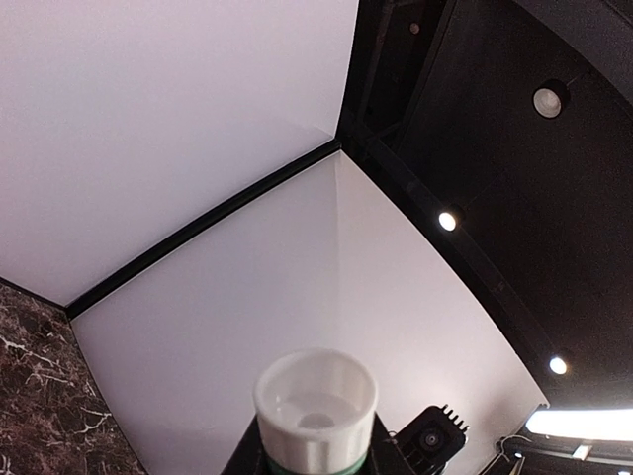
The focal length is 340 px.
Seen from the camera, which is farther off, the spot at pixel column 535, row 60 or the spot at pixel column 485, row 238? Reply in plain English.
=> It would be the spot at pixel column 485, row 238.
So how far is the spot at pixel column 214, row 334 from the spot at pixel column 294, row 371? Report lengths in metres. Reply in plain English.
=> Estimated: 0.802m.
How far does the camera sit from the spot at pixel column 319, row 272? Report lengths in metres. Reply in plain English.
=> It's about 0.880m away.
Compute the norm of the vector from the spot at pixel column 242, row 51 to the spot at pixel column 347, row 126. Report lengths in metres. Reply in plain English.
=> About 2.834m apart.
Say whether the spot at pixel column 214, row 334 is located less than 2m from the camera that shot this. (yes/no)
=> Yes.
Could you estimate how far the spot at pixel column 242, row 51 is from the camera? Report lengths in metres. Reply in plain English.
=> It's 0.556m away.
Now determine: the spot at pixel column 347, row 126 or the spot at pixel column 294, row 371, which is farther from the camera? Reply in plain English.
=> The spot at pixel column 347, row 126 is deeper.
